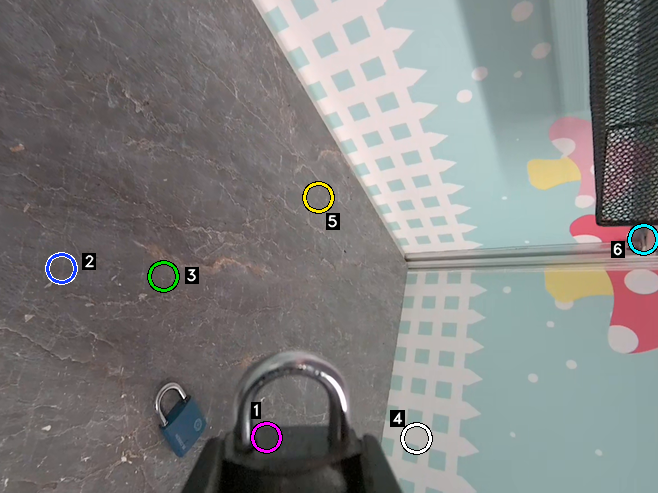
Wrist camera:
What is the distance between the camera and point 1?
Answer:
0.089 m
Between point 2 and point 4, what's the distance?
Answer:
0.700 m
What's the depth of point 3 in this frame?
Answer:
0.338 m
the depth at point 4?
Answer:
0.755 m
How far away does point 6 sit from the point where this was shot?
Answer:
0.711 m
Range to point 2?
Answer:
0.261 m
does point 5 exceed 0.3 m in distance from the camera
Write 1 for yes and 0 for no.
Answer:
1
